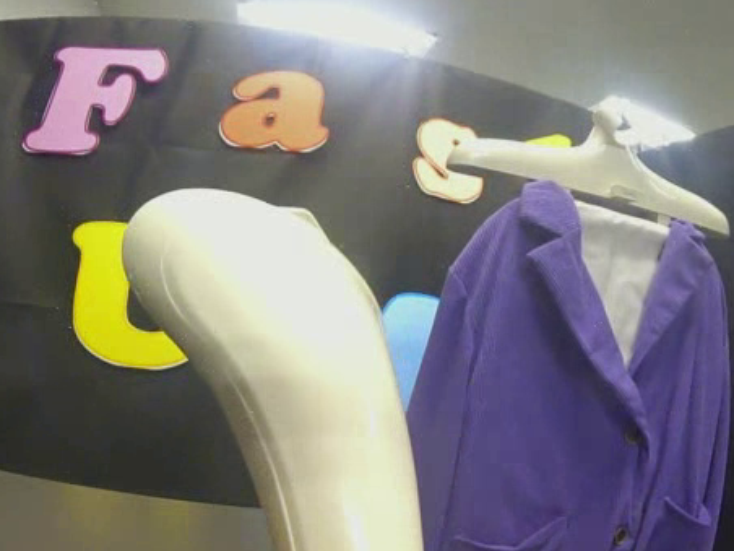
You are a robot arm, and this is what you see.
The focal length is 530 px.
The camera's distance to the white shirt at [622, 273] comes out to 33.1 centimetres.
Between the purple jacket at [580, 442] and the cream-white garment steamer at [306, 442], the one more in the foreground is the cream-white garment steamer.
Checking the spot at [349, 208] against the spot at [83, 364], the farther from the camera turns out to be the spot at [349, 208].
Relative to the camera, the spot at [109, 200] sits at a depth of 83.0 centimetres.
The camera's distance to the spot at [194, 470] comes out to 77.5 centimetres.
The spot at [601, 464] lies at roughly 28.6 centimetres from the camera.
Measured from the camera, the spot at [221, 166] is 89.8 centimetres away.
